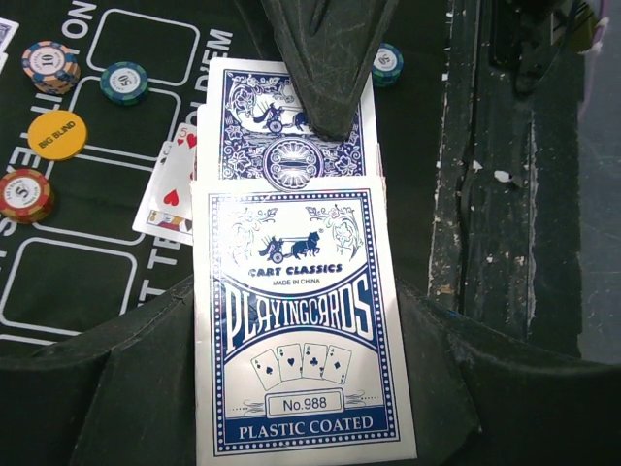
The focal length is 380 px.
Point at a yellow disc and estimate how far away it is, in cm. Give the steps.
Pixel: (56, 135)
Edges: (28, 135), (86, 135)
Span in pixels = 86 - 28 = 58 px
Physical span: about 4.9 cm
Depth = focal length * physical span / span in pixels = 380 * 4.9 / 58 = 32.1 cm
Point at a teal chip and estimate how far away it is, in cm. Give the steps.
Pixel: (123, 83)
Edges: (100, 83), (147, 83)
Span in pixels = 147 - 100 = 47 px
Physical span: about 4.2 cm
Depth = focal length * physical span / span in pixels = 380 * 4.2 / 47 = 34.0 cm
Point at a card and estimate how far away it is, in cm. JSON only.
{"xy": [257, 135], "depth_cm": 13.6}
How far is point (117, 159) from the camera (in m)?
0.336
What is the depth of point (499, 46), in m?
0.424
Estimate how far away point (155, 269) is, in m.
0.318
